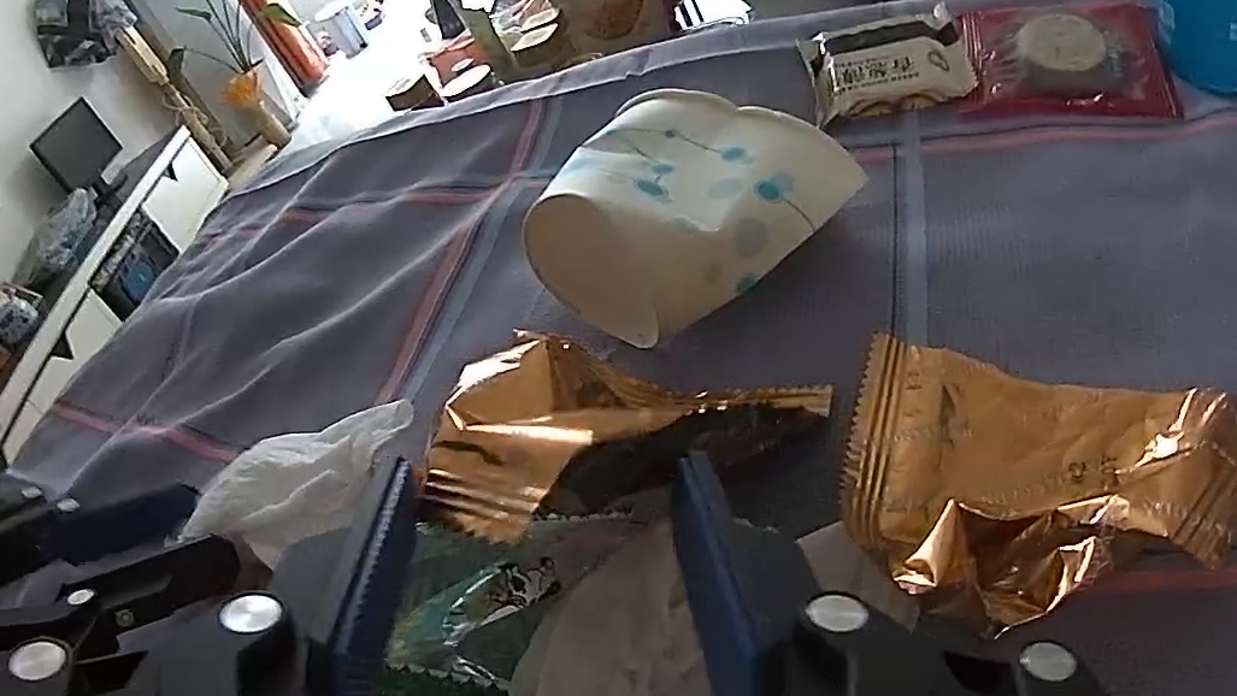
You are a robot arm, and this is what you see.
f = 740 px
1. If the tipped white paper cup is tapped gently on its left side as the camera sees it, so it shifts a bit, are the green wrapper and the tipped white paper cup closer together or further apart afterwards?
further apart
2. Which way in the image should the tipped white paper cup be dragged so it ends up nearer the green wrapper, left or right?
left
